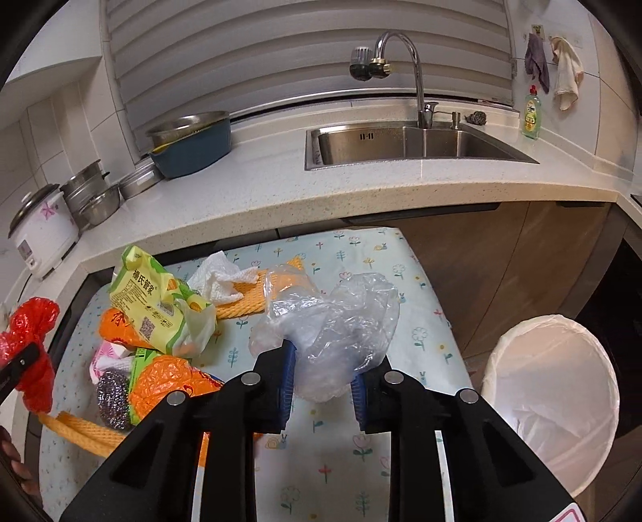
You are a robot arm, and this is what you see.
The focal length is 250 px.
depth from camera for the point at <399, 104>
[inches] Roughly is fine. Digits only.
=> 28
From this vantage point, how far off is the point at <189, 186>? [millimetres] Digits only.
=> 510
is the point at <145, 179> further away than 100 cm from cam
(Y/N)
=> N.
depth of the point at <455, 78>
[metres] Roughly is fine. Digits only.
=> 0.65
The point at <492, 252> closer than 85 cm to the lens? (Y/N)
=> Y.
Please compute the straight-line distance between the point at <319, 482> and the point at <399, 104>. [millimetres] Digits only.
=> 983
